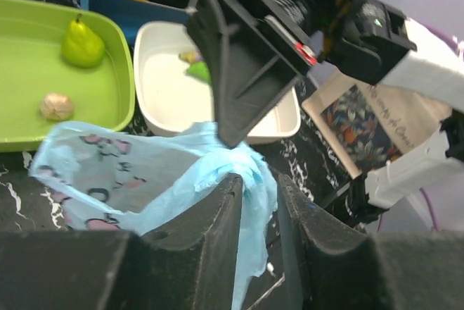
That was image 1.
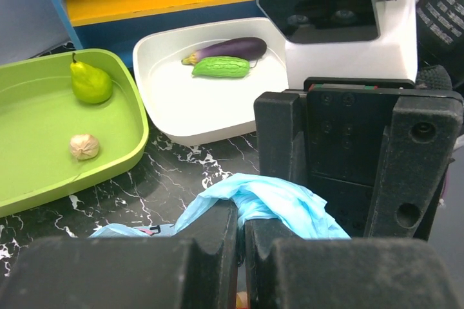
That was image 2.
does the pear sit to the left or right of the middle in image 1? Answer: Left.
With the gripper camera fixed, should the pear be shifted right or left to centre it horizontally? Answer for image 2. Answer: Right.
